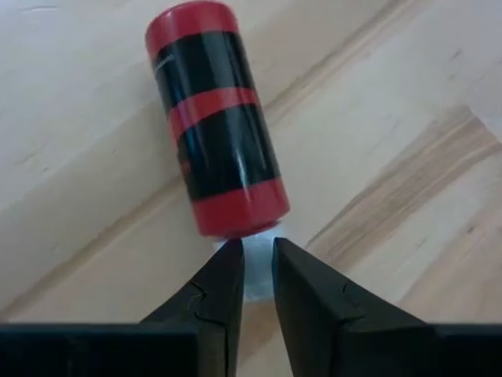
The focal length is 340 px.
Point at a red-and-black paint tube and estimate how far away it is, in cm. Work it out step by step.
Pixel: (219, 118)
Opposite edges: (171, 132), (260, 106)
Apparent span = sqrt((260 - 171)**2 + (132 - 106)**2) = 93 px
Real span ~ 3.2 cm
Distance from the camera = focal length * real span / apparent span = 340 * 3.2 / 93 = 11.7 cm
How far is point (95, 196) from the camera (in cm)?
13.3
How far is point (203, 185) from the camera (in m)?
0.111
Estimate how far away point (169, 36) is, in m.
0.110
